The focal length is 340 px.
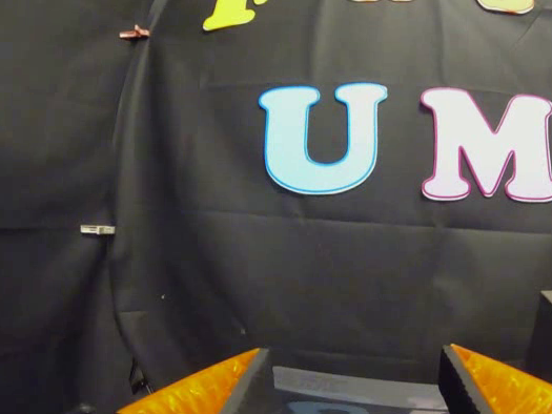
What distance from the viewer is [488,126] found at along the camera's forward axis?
0.698 metres

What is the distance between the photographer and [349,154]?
806mm

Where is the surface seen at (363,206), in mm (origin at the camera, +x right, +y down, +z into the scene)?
(203, -2, 789)

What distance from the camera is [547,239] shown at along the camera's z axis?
631 millimetres

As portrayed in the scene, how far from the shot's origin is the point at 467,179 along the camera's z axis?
2.331 feet

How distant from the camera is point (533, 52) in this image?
651 millimetres

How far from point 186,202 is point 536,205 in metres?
0.912

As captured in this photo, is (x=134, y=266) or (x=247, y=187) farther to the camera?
(x=134, y=266)

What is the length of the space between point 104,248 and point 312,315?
675 millimetres

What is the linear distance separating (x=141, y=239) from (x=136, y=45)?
0.767 metres

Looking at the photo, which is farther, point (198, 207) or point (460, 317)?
point (198, 207)

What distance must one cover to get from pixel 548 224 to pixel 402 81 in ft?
1.818

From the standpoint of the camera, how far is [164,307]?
0.983 m

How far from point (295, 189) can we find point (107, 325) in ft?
2.522

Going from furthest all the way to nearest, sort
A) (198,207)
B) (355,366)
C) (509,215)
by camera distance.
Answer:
(198,207)
(355,366)
(509,215)

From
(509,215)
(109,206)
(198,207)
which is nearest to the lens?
(509,215)

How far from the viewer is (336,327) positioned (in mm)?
786

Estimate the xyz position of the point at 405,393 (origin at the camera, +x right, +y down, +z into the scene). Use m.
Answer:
(0.172, 0.317, 0.409)

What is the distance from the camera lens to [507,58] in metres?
0.681

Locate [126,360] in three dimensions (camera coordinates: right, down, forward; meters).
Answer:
(-0.529, 0.561, 0.961)

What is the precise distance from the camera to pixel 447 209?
72.3cm

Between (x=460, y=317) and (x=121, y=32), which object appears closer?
(x=460, y=317)

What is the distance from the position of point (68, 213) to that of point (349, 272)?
81.1 cm
